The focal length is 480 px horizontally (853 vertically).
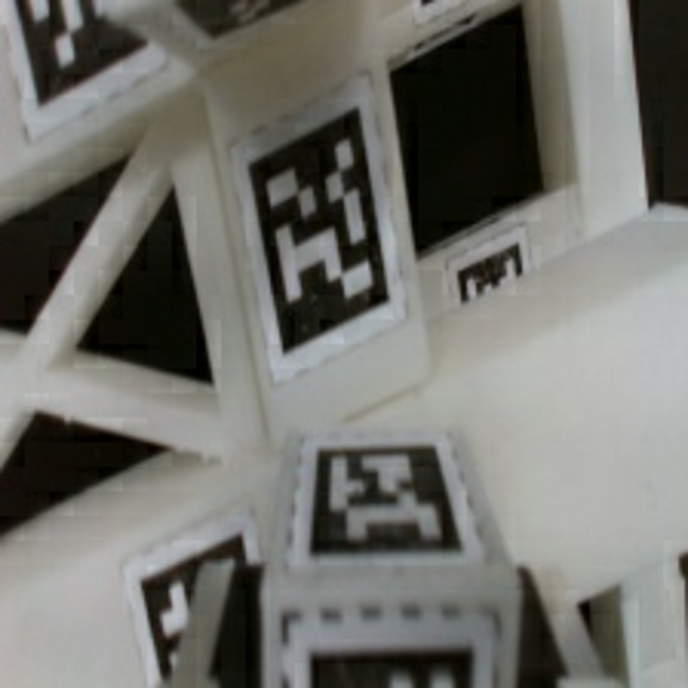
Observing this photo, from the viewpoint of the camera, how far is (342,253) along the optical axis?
8.7cm

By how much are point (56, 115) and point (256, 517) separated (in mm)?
53

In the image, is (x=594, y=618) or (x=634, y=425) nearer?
(x=634, y=425)

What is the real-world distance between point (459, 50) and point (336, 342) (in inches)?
4.49

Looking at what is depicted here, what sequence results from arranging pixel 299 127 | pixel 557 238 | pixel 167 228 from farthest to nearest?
pixel 167 228 → pixel 557 238 → pixel 299 127

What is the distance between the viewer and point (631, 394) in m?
0.089

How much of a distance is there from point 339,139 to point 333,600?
0.045 meters

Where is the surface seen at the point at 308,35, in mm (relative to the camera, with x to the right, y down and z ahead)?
(-7, -29, 82)

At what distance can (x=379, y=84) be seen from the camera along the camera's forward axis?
8.3cm

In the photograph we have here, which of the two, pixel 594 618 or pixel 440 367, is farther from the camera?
pixel 594 618

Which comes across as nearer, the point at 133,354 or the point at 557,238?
the point at 557,238

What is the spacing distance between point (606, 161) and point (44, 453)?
0.210 m

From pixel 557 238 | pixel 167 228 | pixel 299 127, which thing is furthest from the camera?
pixel 167 228

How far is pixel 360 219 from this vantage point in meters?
0.086

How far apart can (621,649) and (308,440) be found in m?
0.153

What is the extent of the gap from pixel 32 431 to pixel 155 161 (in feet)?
0.439

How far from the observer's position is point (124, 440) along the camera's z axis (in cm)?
18.9

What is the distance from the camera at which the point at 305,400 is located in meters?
0.090

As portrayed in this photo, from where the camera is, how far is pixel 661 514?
0.300 ft

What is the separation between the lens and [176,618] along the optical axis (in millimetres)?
93

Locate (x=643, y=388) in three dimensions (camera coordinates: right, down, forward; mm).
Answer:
(54, 5, 89)

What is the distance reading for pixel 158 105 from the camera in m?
0.088

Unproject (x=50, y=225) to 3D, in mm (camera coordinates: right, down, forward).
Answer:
(-110, -23, 179)
